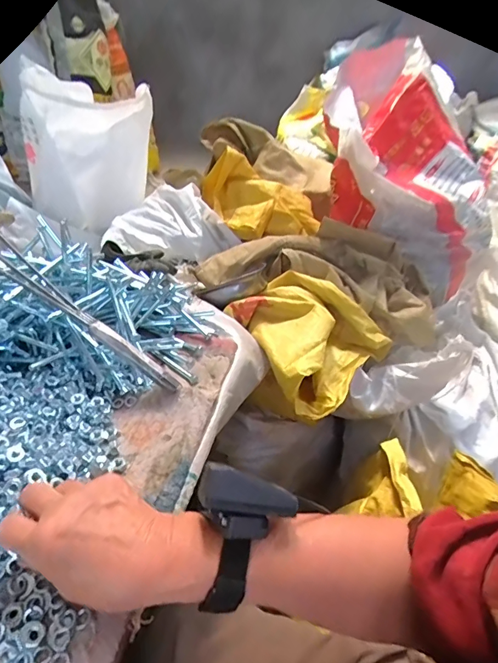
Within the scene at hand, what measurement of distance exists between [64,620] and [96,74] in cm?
234.2

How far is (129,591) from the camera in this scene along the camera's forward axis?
28.2 centimetres

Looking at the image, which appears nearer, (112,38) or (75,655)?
(75,655)

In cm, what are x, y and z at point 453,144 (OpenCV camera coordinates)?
(41.5, -37.9, 85.6)

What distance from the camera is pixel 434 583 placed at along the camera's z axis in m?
0.28

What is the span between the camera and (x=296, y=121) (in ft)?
6.65

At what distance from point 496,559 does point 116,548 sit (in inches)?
9.69

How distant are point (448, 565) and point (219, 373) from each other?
0.30 metres

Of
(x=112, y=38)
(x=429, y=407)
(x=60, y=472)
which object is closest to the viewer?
(x=60, y=472)

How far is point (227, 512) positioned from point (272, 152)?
86.9 centimetres

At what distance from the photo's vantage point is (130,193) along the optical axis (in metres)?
1.15

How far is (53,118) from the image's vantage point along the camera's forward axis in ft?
3.35

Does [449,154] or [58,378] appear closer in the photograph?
[58,378]

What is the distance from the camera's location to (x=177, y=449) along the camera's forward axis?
0.42m

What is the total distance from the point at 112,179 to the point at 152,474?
37.21 inches

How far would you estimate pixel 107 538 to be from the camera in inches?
11.30

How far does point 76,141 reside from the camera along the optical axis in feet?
3.47

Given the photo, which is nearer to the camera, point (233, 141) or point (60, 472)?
point (60, 472)

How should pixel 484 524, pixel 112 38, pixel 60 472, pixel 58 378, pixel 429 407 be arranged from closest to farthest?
pixel 484 524 < pixel 60 472 < pixel 58 378 < pixel 429 407 < pixel 112 38

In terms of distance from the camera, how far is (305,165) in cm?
100.3

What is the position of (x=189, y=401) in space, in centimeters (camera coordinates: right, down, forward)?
(-6.5, 7.7, 45.8)

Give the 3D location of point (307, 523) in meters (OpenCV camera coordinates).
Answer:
(0.046, 0.152, 0.332)

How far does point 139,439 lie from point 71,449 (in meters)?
0.06
